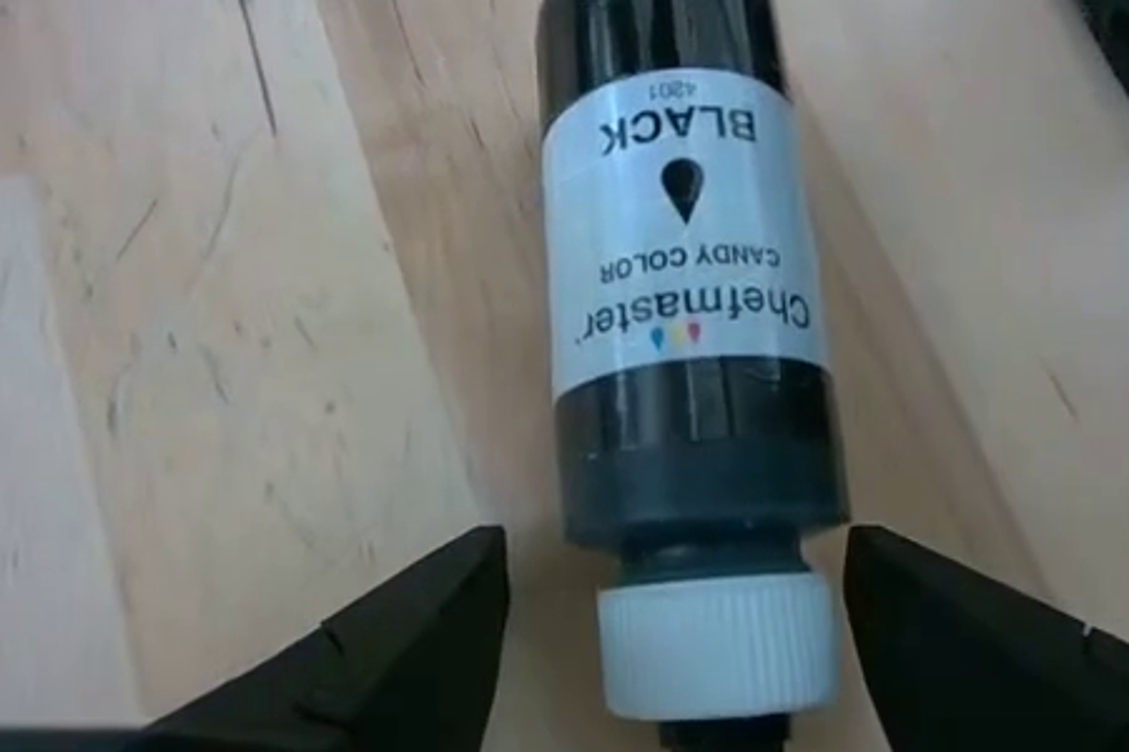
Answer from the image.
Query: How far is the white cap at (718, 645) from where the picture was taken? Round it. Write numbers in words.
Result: Eight centimetres
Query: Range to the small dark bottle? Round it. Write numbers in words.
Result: Nine centimetres
